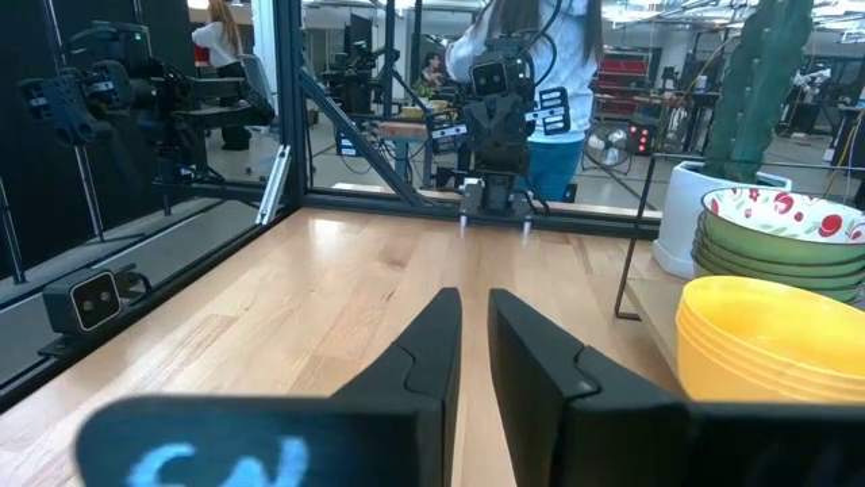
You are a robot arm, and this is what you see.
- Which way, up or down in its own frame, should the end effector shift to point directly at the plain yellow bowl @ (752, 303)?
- down
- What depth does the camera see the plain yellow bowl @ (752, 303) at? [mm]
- approximately 306 mm
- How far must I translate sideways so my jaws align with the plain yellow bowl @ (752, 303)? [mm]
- 218 mm to the right
